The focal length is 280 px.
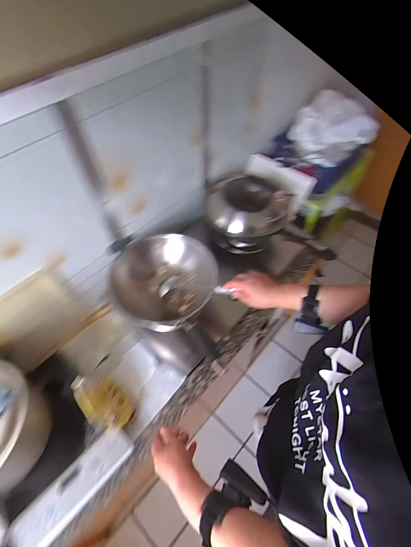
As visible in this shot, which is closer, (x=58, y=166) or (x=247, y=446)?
(x=58, y=166)

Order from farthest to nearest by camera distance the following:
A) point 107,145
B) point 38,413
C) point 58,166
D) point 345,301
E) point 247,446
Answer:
point 247,446
point 38,413
point 107,145
point 58,166
point 345,301

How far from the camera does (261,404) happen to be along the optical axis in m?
1.256

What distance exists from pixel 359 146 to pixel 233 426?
123.6cm

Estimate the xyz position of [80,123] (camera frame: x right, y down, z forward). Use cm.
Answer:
(-25.1, -30.2, 55.6)

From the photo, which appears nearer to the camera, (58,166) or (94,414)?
(58,166)

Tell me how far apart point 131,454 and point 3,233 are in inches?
23.20

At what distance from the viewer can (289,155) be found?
100.9 centimetres

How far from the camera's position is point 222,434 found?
122.1 cm

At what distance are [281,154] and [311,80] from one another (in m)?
0.261

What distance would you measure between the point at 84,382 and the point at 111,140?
0.589m

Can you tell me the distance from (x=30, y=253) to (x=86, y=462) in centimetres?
50.4

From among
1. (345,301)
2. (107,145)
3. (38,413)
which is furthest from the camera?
(38,413)

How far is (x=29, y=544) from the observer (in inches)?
22.34

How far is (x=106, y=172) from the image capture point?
0.678m

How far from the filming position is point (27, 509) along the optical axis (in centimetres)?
61.3

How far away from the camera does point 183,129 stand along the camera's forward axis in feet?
3.073

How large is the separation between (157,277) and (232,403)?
759 mm

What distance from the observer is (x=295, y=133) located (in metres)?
0.980

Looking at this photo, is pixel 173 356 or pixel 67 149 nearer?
pixel 67 149

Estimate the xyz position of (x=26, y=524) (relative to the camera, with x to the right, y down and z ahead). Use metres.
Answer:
(-0.382, 0.536, 0.592)

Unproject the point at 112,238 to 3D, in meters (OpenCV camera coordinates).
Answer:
(-0.264, -0.099, 0.782)

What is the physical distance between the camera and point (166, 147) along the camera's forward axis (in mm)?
760
